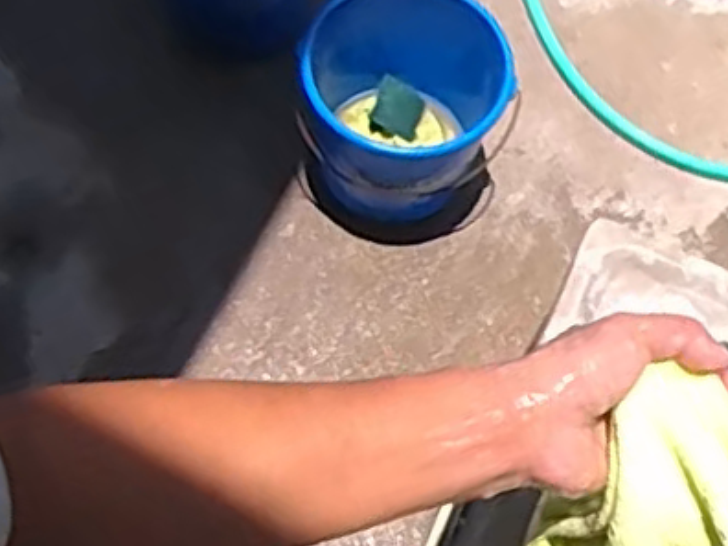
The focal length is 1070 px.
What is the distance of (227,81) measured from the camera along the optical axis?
60.05 inches

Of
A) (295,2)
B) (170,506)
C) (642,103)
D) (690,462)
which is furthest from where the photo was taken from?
(642,103)

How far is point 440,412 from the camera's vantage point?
16.80 inches

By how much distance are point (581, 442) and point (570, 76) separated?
130.6 cm

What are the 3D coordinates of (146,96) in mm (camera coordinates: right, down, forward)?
(-312, -253, 1558)

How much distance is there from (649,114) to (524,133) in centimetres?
19.7

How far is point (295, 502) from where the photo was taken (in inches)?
16.02

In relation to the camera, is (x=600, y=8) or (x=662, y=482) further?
(x=600, y=8)

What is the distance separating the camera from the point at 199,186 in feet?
5.072

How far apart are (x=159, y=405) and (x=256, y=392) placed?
3.8 cm

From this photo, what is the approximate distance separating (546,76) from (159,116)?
590 millimetres

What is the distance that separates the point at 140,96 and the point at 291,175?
9.85 inches

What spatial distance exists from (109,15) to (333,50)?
32.8cm

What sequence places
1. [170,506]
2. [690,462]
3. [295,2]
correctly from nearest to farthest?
1. [170,506]
2. [690,462]
3. [295,2]

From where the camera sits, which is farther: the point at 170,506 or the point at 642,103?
the point at 642,103

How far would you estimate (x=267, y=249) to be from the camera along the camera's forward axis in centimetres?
148.1

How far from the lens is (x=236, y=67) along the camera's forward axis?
4.981ft

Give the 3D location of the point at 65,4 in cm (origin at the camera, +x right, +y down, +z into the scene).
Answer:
(-43.2, -38.8, 157.9)

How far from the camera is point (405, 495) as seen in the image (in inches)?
16.56

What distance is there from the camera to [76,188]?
1.567m

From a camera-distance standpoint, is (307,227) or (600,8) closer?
(307,227)

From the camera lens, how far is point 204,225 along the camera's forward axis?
1.549 metres

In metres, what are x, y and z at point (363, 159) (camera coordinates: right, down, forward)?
(-0.001, -0.149, 1.409)
